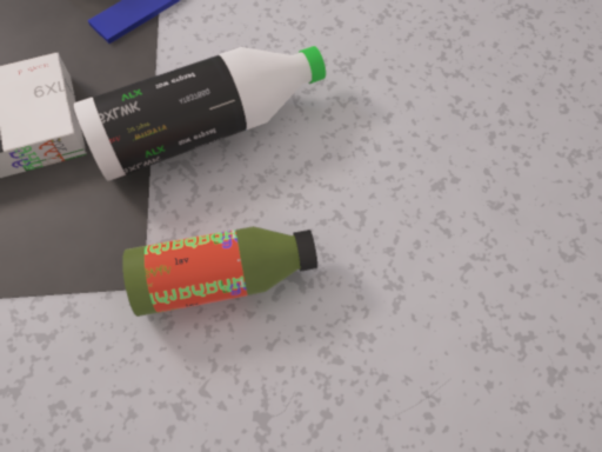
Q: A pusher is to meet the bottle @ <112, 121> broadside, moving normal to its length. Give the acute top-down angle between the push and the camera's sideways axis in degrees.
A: Roughly 64°.
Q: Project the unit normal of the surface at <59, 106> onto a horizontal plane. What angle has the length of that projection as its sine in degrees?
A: Roughly 0°.
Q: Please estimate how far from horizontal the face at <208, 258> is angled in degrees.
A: Roughly 7°.
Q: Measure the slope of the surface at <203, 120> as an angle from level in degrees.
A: Roughly 63°.
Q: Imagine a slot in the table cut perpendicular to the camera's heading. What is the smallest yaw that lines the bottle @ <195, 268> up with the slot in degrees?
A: Roughly 12°.
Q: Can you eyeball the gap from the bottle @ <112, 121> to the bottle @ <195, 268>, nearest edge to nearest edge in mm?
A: Roughly 70mm.
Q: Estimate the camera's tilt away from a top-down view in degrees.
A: Roughly 27°.
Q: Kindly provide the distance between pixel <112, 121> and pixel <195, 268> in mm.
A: Roughly 135mm.
